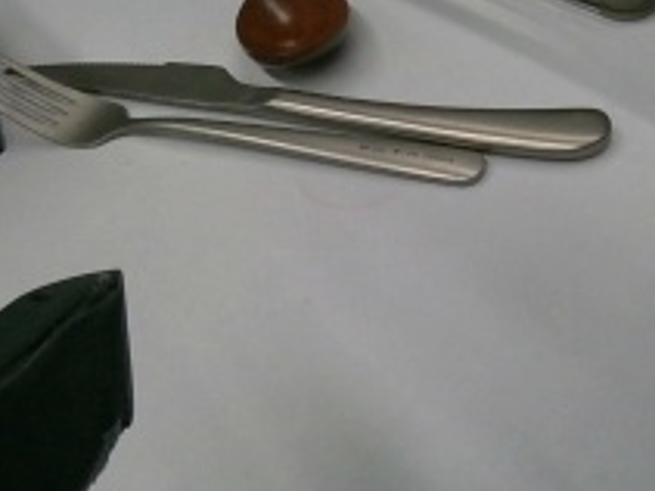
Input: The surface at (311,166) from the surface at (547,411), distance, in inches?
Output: ~4 in.
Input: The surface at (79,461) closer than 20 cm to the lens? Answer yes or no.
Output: Yes.
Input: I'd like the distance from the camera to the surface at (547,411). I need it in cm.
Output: ~15 cm.
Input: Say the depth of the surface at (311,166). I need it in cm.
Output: ~21 cm.
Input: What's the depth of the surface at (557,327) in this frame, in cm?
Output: ~16 cm.
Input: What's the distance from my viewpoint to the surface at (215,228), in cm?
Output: ~21 cm.
